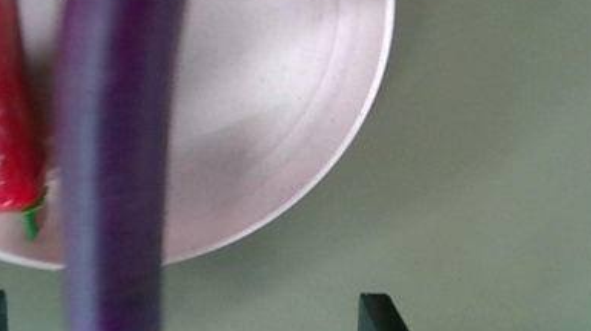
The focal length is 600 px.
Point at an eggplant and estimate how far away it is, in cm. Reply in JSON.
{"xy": [120, 28], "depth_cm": 17.6}
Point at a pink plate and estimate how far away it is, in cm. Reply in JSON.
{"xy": [287, 36], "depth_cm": 23.4}
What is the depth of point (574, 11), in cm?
25.6
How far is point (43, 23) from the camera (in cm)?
21.8
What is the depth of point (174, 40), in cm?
19.3
